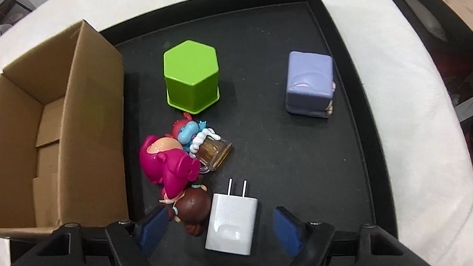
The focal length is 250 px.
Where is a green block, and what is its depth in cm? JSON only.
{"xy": [190, 64], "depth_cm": 19.9}
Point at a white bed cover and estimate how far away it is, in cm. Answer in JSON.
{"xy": [424, 145], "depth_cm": 17.9}
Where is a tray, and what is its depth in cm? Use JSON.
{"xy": [323, 169], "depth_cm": 20.4}
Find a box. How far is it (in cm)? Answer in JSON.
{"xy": [50, 166], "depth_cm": 25.0}
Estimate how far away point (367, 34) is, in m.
0.232
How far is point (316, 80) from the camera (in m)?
0.183
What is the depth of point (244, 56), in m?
0.253
